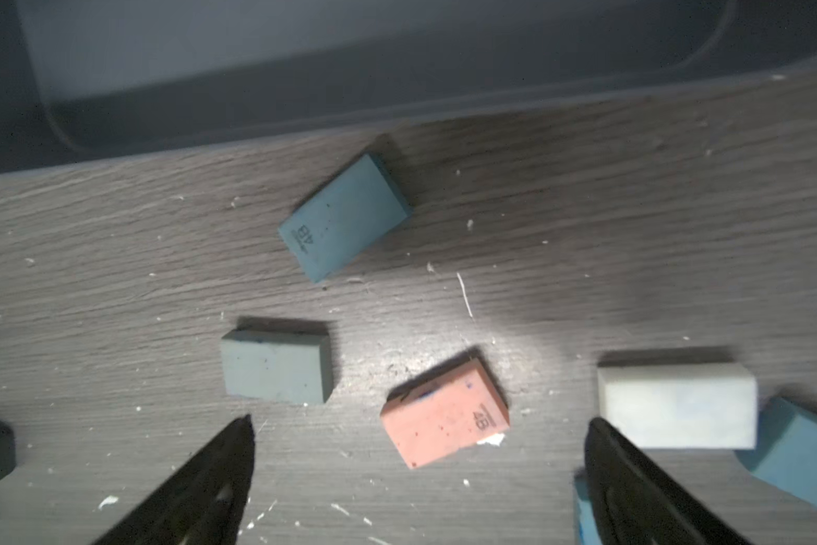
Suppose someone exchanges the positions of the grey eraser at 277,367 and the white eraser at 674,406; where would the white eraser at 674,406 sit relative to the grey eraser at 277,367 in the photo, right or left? left
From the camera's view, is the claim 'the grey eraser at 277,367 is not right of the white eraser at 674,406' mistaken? no
